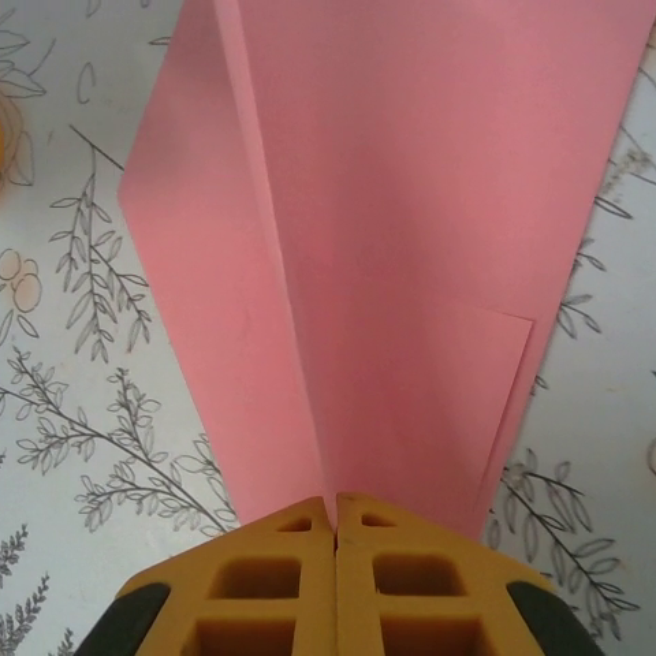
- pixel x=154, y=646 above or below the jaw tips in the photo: Below.
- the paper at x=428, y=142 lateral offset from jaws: 0.7 in to the right.
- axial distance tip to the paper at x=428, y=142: 1.4 in.
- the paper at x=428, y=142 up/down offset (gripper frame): 2.3 in up.
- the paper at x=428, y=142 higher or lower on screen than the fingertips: Higher.
